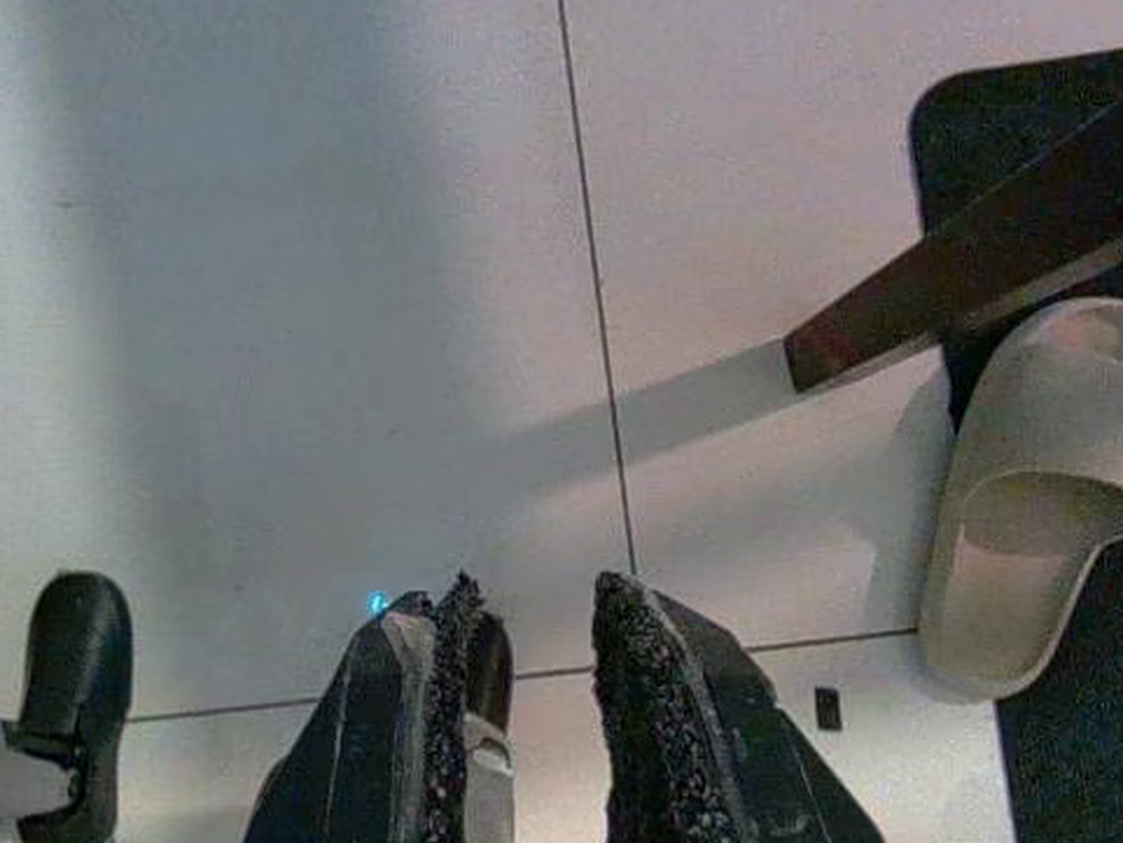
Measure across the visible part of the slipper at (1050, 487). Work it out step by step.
True size ~ 25.5 cm
Edges: (999, 697), (1098, 298)
Size in pixels = sqrt((1098 - 999)**2 + (697 - 298)**2) = 411 px
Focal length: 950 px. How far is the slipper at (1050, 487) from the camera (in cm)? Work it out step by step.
Distance from the camera = focal length * true size / size in pixels = 950 * 25.5 / 411 = 58.9 cm
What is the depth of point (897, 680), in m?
0.638
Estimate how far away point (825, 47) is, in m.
0.652
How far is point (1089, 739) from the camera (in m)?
0.620
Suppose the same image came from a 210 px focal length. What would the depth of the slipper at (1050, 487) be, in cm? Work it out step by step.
Distance from the camera = focal length * true size / size in pixels = 210 * 25.5 / 411 = 13.0 cm
